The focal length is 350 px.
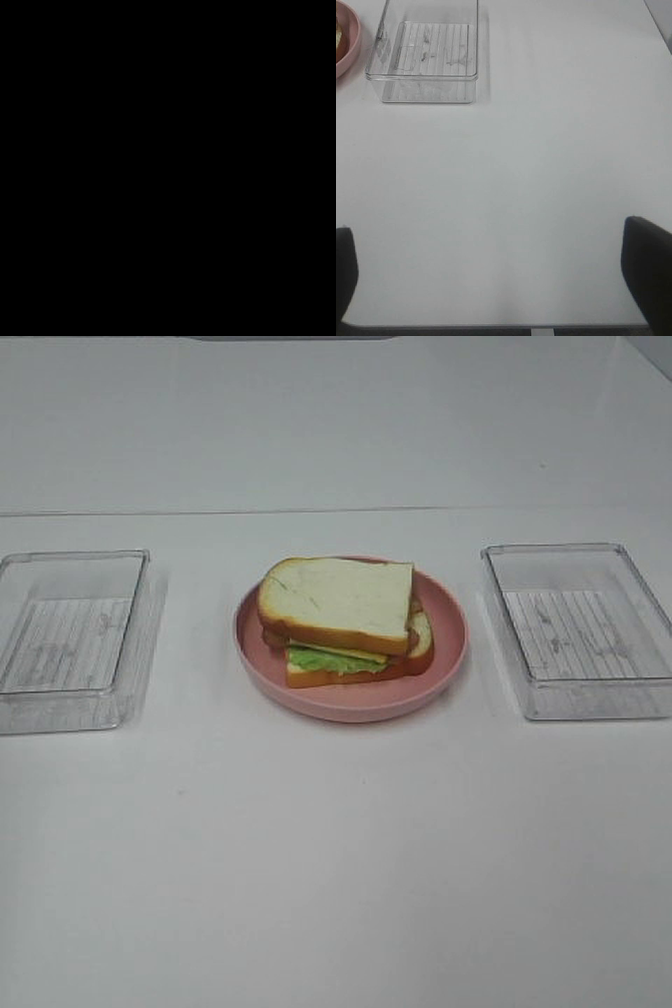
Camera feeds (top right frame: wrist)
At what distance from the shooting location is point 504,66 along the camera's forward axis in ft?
1.595

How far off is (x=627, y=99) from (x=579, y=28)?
0.153 meters

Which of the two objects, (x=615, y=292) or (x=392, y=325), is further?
(x=615, y=292)

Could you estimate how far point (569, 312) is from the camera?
31.7cm

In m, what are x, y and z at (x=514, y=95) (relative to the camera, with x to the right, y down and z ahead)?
(0.013, -0.096, 0.457)

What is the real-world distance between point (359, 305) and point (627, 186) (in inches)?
11.46

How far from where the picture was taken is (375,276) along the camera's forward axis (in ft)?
1.056

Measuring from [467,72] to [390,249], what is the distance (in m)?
0.259

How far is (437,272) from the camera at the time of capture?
328 millimetres

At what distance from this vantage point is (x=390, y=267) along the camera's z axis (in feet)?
1.073

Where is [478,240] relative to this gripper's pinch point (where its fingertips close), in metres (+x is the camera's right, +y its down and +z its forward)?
(-0.018, 0.044, 0.225)

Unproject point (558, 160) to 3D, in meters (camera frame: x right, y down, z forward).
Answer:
(0.063, -0.009, 0.405)

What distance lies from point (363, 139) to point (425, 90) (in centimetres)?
9.4

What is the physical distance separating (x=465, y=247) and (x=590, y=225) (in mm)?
128

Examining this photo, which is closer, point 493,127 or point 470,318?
point 470,318

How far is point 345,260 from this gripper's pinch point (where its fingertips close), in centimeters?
4.5

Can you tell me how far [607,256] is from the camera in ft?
1.137

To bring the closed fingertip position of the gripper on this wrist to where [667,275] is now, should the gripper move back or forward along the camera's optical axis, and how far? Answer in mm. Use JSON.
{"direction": "back", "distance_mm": 22}

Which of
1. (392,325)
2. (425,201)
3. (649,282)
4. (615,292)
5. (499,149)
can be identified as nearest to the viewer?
(649,282)

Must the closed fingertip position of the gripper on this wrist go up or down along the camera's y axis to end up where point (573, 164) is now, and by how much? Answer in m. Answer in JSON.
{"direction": "up", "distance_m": 0.031}

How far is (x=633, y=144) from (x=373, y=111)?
0.318 meters

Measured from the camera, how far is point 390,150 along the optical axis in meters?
0.398

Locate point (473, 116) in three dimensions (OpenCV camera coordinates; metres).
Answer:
(-0.037, -0.064, 0.433)

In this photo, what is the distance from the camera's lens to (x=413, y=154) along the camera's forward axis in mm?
397

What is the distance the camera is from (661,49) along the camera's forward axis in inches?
20.56

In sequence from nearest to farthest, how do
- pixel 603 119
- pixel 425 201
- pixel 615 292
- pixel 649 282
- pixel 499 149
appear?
pixel 649 282 → pixel 615 292 → pixel 425 201 → pixel 499 149 → pixel 603 119

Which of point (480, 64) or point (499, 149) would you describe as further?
point (480, 64)
